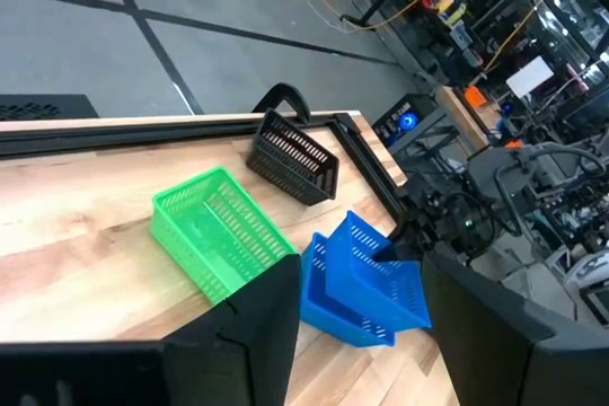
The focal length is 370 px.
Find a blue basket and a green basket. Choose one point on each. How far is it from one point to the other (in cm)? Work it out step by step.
Blue basket: at (323, 314), depth ≈ 45.4 cm
Green basket: at (215, 231), depth ≈ 46.4 cm
Difference across the image ≈ 17.0 cm
Depth difference = 46.4 - 45.4 = 1.0 cm
Distance = sqrt(difference across the image^2 + depth difference^2) = sqrt(17.0^2 + 1.0^2) = 17.0 cm
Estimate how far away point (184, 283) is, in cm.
40.0
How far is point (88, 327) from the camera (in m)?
0.319
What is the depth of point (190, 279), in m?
0.408
